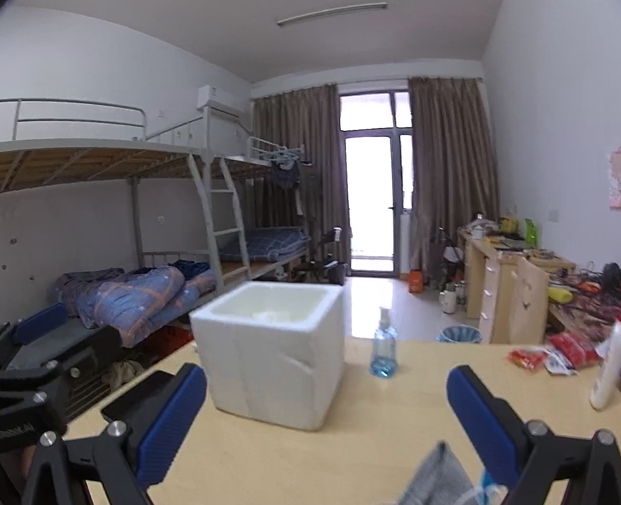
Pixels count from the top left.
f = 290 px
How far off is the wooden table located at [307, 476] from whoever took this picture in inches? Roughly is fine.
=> 10 in
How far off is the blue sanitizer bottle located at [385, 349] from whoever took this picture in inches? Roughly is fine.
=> 18 in
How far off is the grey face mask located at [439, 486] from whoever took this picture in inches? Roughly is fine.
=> 7 in
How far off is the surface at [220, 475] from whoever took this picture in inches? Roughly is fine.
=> 10 in
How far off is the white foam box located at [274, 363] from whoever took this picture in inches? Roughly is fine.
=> 13 in
